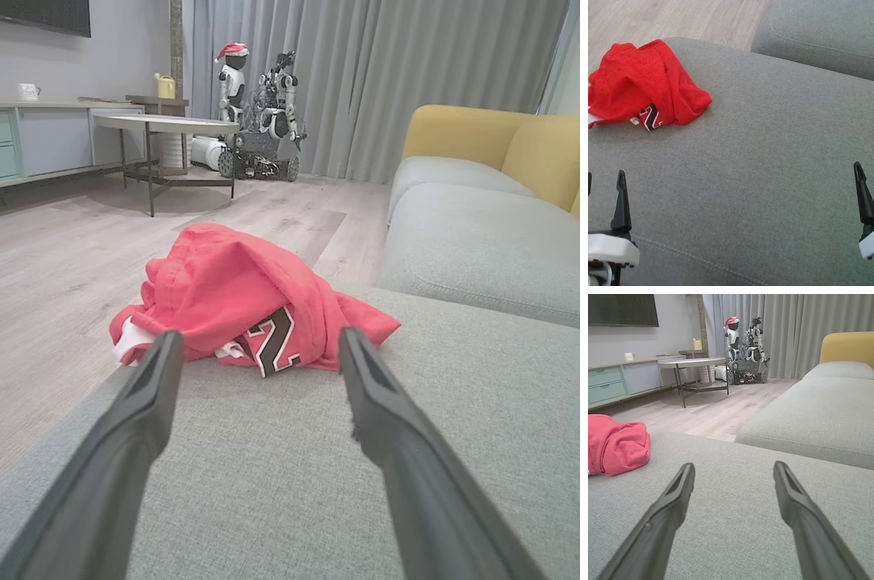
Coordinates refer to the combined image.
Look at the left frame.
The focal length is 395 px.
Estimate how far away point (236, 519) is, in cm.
23.0
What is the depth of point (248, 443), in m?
0.276
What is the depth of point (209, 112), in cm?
395.5
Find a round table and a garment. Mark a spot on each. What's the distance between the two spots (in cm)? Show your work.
Round table: pixel (168, 129), depth ≈ 190.8 cm
Garment: pixel (241, 297), depth ≈ 33.3 cm
Gap across the image ≈ 95.9 cm
Depth gap = 190.8 - 33.3 = 157.5 cm
Distance = √(gap across the image² + depth gap²) = √(95.9² + 157.5²) = 184.4 cm
